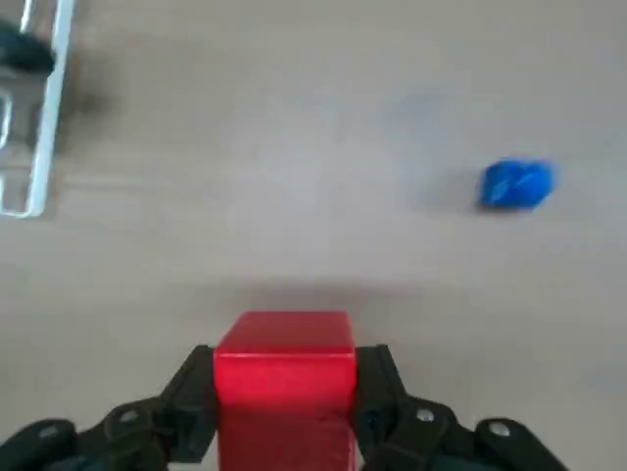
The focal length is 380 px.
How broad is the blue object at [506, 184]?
35 mm.
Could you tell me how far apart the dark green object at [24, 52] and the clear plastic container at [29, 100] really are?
85 mm.
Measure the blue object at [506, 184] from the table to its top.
45 mm.
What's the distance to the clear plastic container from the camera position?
307 mm.
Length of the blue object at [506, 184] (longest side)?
52 mm.
